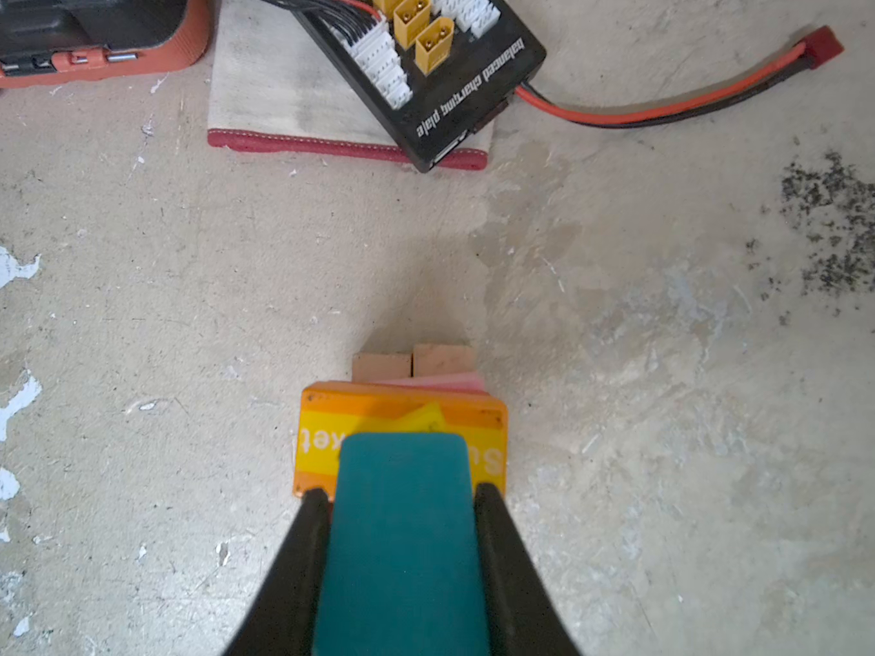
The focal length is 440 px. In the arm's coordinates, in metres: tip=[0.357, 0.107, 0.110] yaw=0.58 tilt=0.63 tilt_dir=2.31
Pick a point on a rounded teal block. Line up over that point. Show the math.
Rounded teal block: at (402, 540)
Spot straight below the gripper: (385, 517)
Offset right in the image ≈ 0.004 m
Offset up in the image ≈ 0.003 m
Image right, in the arm's axes = (cos(yaw), sin(yaw)) = (cos(0.58), sin(0.58)) = (0.836, 0.548)
Image up, in the arm's axes = (-sin(yaw), cos(yaw)) = (-0.548, 0.836)
Move = offset right * image right + offset up * image up = 0.004 * (0.836, 0.548) + 0.003 * (-0.548, 0.836) = (0.002, 0.005) m
New position = tip + move = (0.357, 0.107) + (0.002, 0.005) = (0.359, 0.112) m
Length of the move = sqrt(0.002^2 + 0.005^2) = 0.005 m
Lined up already (within 0.02 m)? 0.005 < 0.02, so yes
